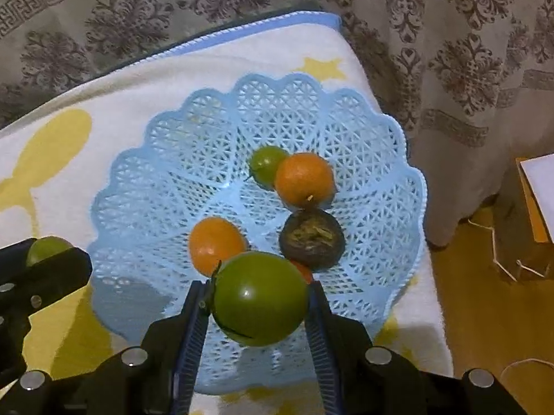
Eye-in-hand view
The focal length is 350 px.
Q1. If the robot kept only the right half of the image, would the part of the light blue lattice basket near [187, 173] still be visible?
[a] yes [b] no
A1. [b]

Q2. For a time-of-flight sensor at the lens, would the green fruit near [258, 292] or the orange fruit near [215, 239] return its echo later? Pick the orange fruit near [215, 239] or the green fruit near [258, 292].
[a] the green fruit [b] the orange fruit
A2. [b]

